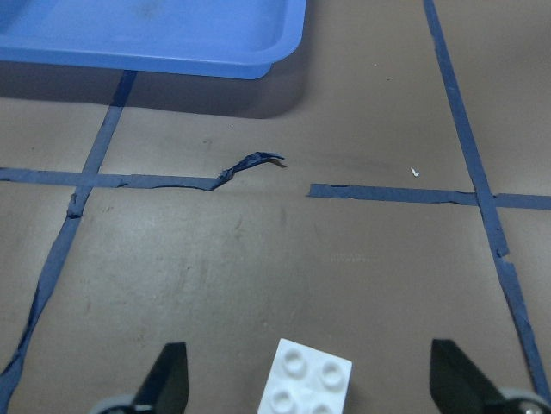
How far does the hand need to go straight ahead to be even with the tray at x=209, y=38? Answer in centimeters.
About 18.0 centimeters.
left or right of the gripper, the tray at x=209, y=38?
The answer is left.
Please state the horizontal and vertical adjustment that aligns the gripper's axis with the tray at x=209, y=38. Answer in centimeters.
It's 6.8 centimeters to the left and 17.9 centimeters up in the gripper's frame.
